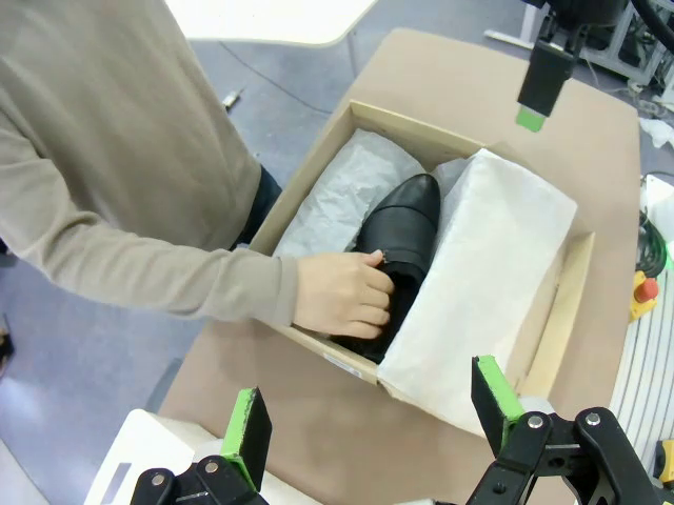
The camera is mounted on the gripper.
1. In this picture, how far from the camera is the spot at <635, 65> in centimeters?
Approximately 163.1 centimetres.
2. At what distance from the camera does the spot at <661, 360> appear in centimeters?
Approximately 54.1 centimetres.
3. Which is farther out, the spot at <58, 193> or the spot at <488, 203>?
The spot at <488, 203>.
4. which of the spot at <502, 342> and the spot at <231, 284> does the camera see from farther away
The spot at <502, 342>.
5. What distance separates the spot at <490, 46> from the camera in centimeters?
Approximately 187.7 centimetres.
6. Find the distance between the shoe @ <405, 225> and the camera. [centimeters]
Approximately 46.7 centimetres.
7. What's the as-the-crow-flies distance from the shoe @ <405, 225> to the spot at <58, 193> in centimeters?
Approximately 41.4 centimetres.
